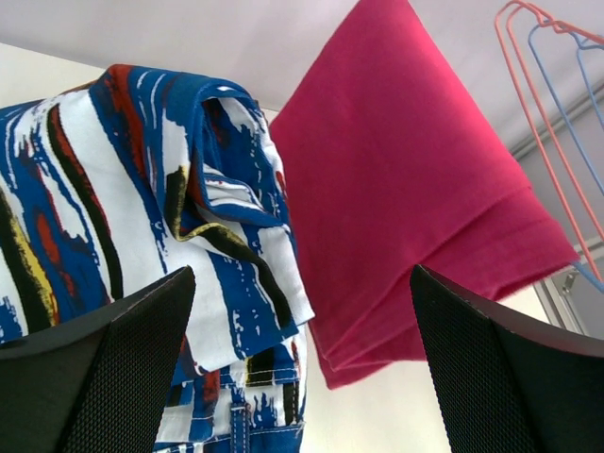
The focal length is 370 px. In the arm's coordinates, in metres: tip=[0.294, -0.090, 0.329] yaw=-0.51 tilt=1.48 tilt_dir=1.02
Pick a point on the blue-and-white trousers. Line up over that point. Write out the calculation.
Blue-and-white trousers: pixel (142, 189)
Where the gripper would land: (230, 347)
Gap right in the image ≈ -0.076 m
Gap up in the image ≈ 0.095 m
Image right, in the arm's axes = (cos(yaw), sin(yaw)) = (cos(-0.51), sin(-0.51)) = (0.873, -0.488)
Image up, in the arm's axes = (-sin(yaw), cos(yaw)) = (0.488, 0.873)
Move = gap right * image right + gap up * image up = -0.076 * (0.873, -0.488) + 0.095 * (0.488, 0.873) = (-0.020, 0.120) m
Target = tip + move = (0.294, -0.090) + (-0.020, 0.120) = (0.274, 0.030) m
Distance to move = sqrt((-0.020)^2 + 0.120^2) = 0.122 m
Lined up before the move (within 0.02 m)? 0.122 >= 0.02, so no
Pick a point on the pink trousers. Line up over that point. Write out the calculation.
Pink trousers: pixel (407, 179)
Where the gripper would land: (230, 347)
Gap right in the image ≈ 0.103 m
Gap up in the image ≈ 0.116 m
Image right, in the arm's axes = (cos(yaw), sin(yaw)) = (cos(-0.51), sin(-0.51)) = (0.873, -0.488)
Image up, in the arm's axes = (-sin(yaw), cos(yaw)) = (0.488, 0.873)
Move = gap right * image right + gap up * image up = 0.103 * (0.873, -0.488) + 0.116 * (0.488, 0.873) = (0.147, 0.051) m
Target = tip + move = (0.294, -0.090) + (0.147, 0.051) = (0.441, -0.039) m
Distance to move = sqrt(0.147^2 + 0.051^2) = 0.156 m
Lined up before the move (within 0.02 m)? 0.156 >= 0.02, so no
